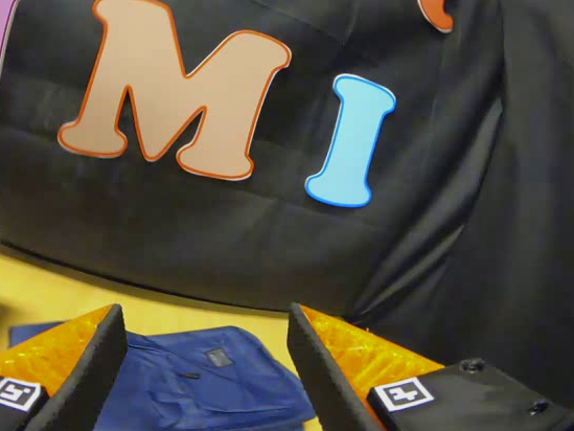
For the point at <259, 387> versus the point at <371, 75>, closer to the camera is the point at <259, 387>.
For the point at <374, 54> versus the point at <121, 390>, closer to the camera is the point at <121, 390>.
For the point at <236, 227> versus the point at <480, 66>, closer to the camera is the point at <236, 227>.
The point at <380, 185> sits 737 mm from the camera.
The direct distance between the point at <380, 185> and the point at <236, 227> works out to 336 mm.
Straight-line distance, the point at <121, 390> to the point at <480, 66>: 1099 mm.
